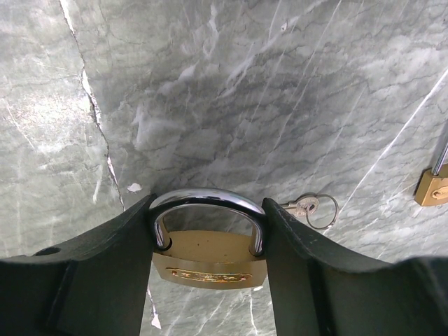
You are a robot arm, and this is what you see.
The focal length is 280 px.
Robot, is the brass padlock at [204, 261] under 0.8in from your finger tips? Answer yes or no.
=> No.
